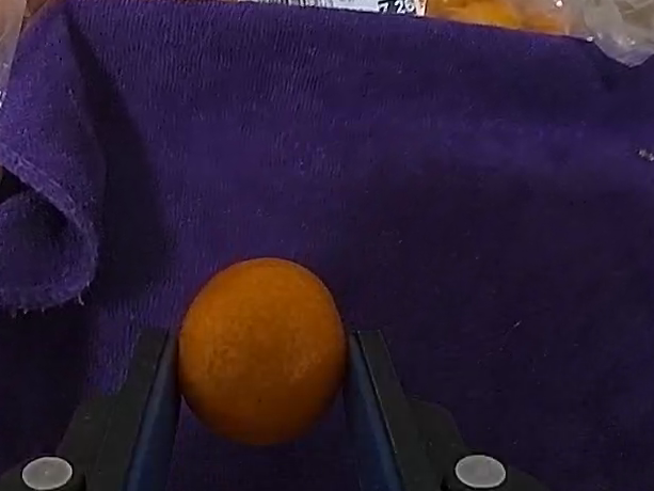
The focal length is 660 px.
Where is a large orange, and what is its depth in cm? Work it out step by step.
Position in the image: (261, 344)
Endpoints: (178, 351), (346, 351)
Size in pixels = 346 - 178 = 168 px
Physical size ≈ 2.9 cm
Distance from the camera = focal length · physical size / size in pixels = 660 · 2.9 / 168 = 11.4 cm
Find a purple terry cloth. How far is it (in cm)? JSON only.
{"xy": [600, 257], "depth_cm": 18.5}
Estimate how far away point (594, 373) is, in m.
0.163
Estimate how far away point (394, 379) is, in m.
0.097
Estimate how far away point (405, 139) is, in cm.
20.0
